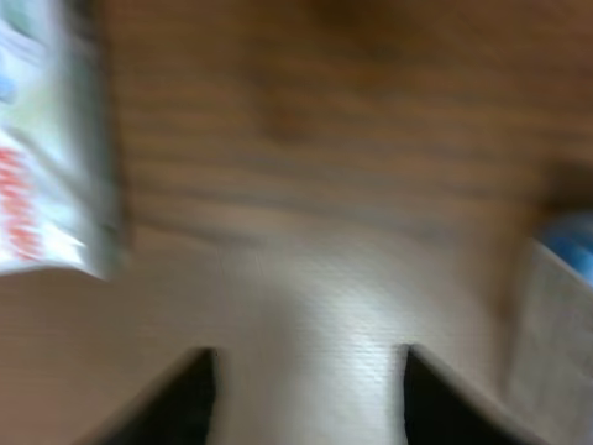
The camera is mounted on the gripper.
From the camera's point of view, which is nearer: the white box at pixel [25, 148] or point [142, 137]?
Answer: The white box at pixel [25, 148].
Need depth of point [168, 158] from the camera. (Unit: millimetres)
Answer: 164 mm.
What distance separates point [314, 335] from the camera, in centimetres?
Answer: 18.9 cm.
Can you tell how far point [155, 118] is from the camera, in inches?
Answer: 6.3 in.
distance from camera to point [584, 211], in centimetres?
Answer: 16.0 cm.
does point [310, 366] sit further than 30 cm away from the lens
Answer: No.
